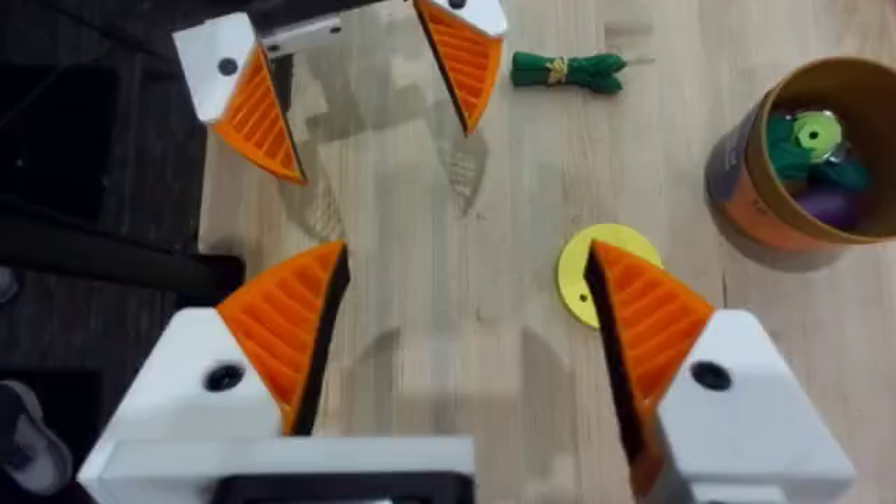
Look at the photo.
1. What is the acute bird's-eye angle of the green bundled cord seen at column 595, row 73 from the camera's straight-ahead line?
90 degrees
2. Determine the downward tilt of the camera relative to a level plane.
79 degrees
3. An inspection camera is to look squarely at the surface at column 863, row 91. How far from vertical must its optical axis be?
84 degrees
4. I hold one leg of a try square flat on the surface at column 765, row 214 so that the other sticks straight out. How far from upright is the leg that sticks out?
83 degrees
